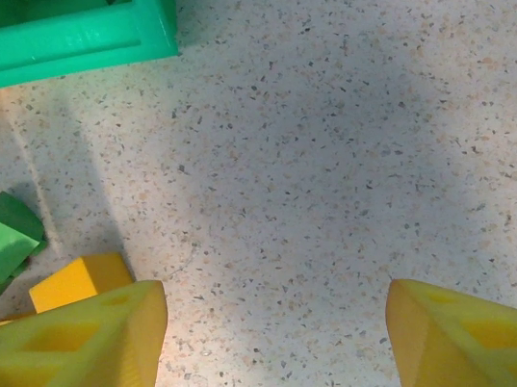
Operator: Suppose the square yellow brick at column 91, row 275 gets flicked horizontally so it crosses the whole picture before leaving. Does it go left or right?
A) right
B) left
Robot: A)
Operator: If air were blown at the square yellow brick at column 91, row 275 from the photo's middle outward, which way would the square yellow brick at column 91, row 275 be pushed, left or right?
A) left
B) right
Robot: A)
